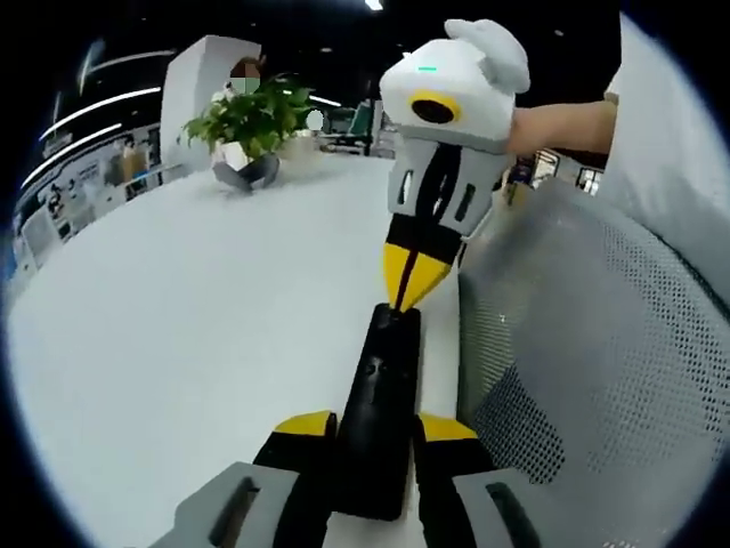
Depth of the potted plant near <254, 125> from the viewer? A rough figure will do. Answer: roughly 0.42 m
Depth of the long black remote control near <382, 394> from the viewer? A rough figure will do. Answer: roughly 0.13 m
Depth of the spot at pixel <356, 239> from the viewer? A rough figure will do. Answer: roughly 0.31 m
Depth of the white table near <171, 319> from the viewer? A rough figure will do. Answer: roughly 0.15 m
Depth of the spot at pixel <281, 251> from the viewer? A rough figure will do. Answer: roughly 0.26 m
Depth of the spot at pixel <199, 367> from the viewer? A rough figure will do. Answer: roughly 0.13 m
